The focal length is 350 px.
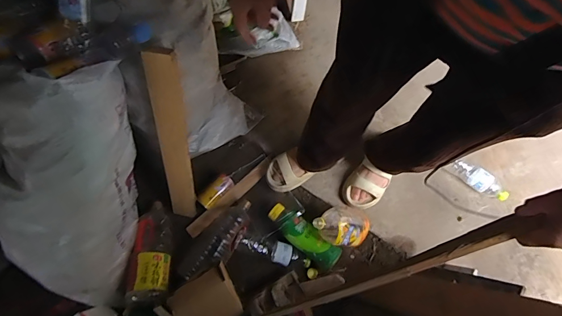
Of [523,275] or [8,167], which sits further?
[523,275]

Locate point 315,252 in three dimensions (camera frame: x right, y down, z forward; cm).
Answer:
(9.9, 26.7, 100.5)

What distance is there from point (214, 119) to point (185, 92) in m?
0.183

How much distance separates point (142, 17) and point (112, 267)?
0.653 meters

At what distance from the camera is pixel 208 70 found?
0.859 meters

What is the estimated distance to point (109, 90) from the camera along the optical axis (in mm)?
703

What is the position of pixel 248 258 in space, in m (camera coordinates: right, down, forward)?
(-0.092, 0.289, 1.014)

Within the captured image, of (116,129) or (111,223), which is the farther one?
(111,223)

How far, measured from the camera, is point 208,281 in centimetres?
91.0

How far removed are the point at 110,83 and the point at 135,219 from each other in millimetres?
460

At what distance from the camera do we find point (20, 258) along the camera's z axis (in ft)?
2.827

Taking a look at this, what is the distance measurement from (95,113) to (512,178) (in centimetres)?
117.5

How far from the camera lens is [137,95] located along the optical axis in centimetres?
81.7

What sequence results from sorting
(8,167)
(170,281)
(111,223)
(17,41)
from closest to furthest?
(17,41) → (8,167) → (111,223) → (170,281)

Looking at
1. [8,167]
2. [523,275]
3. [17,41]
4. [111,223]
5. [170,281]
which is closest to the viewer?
[17,41]

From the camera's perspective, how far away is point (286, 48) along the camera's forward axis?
120.7 cm

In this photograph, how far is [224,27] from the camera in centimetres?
107.3

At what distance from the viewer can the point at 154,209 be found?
1084 mm

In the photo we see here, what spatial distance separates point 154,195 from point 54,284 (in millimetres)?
332

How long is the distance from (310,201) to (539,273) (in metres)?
0.708

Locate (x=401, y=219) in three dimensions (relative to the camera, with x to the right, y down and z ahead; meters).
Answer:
(0.372, 0.189, 1.094)

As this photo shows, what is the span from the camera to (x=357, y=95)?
2.351ft
